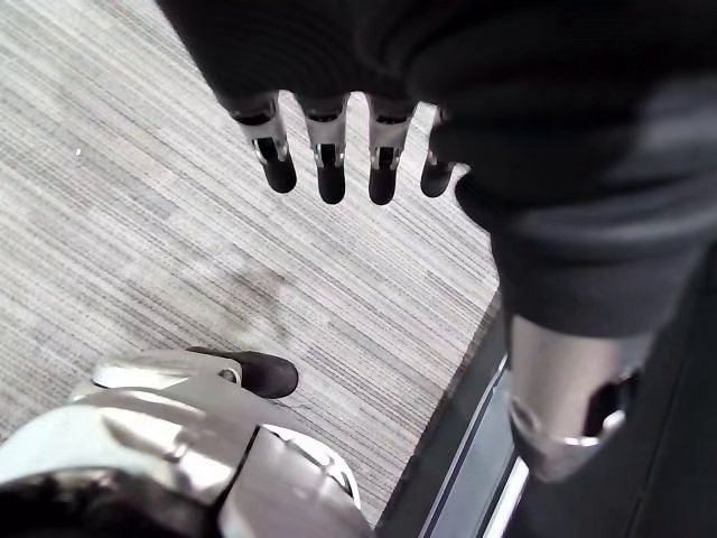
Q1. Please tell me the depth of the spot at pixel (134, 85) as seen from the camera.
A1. ~0.57 m

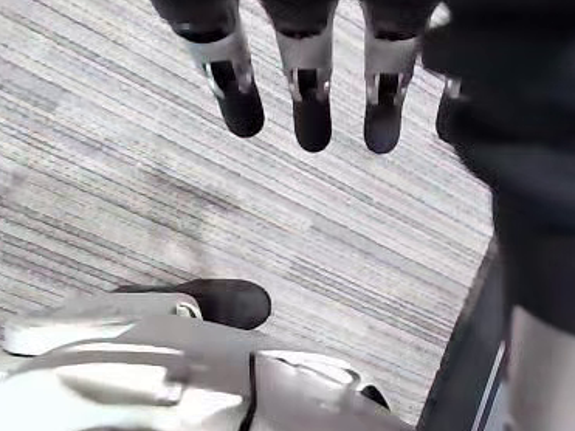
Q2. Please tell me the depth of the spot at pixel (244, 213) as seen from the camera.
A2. ~0.61 m

